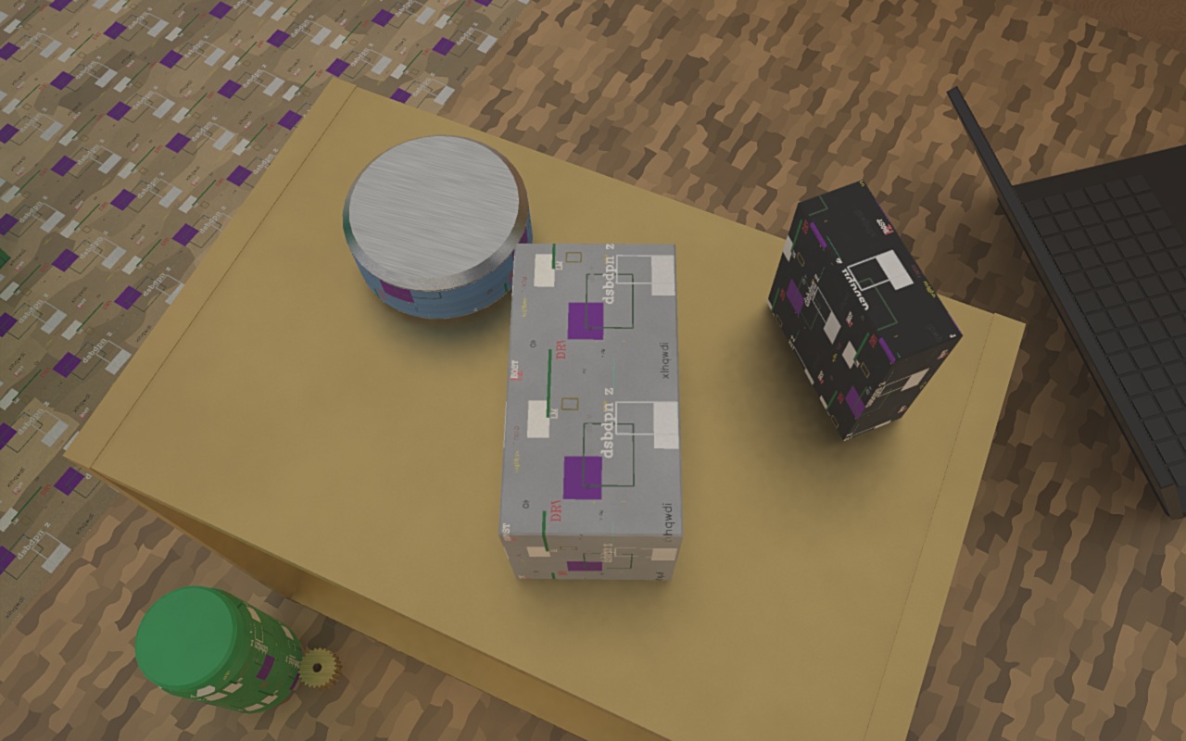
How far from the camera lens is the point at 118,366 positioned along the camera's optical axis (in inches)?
68.33

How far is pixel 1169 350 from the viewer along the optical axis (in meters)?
0.751

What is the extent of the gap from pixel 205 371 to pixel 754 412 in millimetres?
251

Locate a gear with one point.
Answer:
[314, 666]

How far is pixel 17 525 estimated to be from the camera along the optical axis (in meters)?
1.612

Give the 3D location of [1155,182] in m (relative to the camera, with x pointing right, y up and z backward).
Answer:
(0.487, 0.163, -0.820)

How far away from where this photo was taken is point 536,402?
34.8 centimetres

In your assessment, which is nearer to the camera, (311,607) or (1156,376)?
(311,607)

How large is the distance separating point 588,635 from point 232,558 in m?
0.287

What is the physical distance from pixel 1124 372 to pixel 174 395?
684 mm

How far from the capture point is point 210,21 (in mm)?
2086

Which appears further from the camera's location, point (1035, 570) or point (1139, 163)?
point (1139, 163)

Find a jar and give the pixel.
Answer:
(218, 650)

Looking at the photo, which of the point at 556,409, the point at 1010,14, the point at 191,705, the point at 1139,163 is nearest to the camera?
the point at 556,409

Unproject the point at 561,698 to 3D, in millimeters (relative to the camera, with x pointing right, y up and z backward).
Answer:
(-21, -224, -647)

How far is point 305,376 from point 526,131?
493 mm

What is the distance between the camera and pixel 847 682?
373mm

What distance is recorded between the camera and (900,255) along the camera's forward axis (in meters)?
0.359

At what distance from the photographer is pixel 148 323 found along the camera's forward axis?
1772 millimetres
